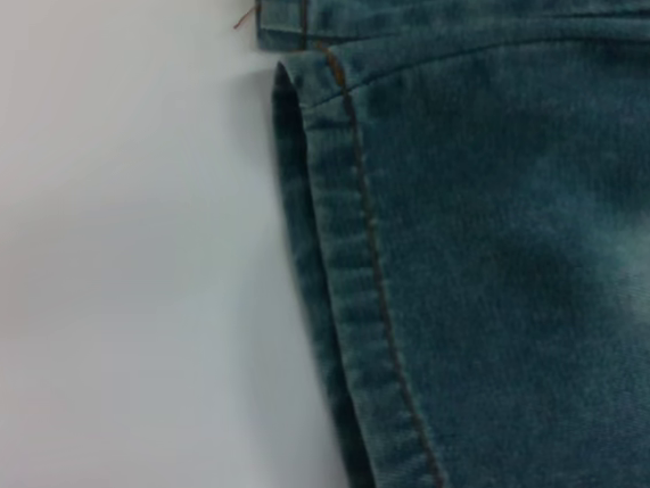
Q: What's the range from the camera to the stitched hem near x=347, y=297 (meters)? Tell me briefly.
A: 0.220 m, roughly.
Q: Range to point x=257, y=331 (meters)? Tell me briefly.
A: Maybe 0.221 m.
Q: What distance separates point x=636, y=453 from the camera (meters)? Tell me briefly.
A: 0.206 m from the camera.
Q: What's the 3D distance the stitched hem near x=347, y=297 to point x=206, y=371 (meters)? Tell me briefly.
A: My estimate is 0.050 m.
Q: How far away from the viewer does point x=206, y=371 sit (meters)? Tell me briefly.
A: Point x=206, y=371 sits about 0.218 m away.
Q: how far is it point x=18, y=114 to point x=574, y=21
(in meters) Tell me briefly.
A: Around 0.181 m.
Q: How far from point x=636, y=453 is point x=257, y=331 (meters)? Tell me briefly.
A: Approximately 0.118 m.
